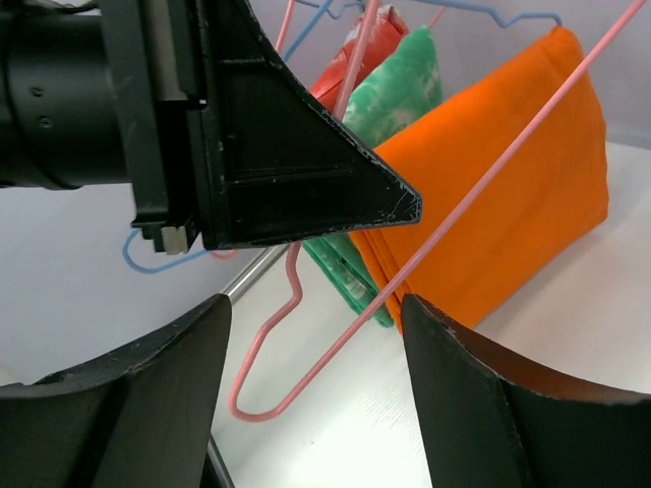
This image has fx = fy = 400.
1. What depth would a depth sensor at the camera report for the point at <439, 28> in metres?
0.68 meters
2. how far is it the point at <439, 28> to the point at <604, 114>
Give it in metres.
0.30 meters
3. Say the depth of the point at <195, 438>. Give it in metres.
0.11 meters
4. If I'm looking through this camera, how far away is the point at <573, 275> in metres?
0.48 meters
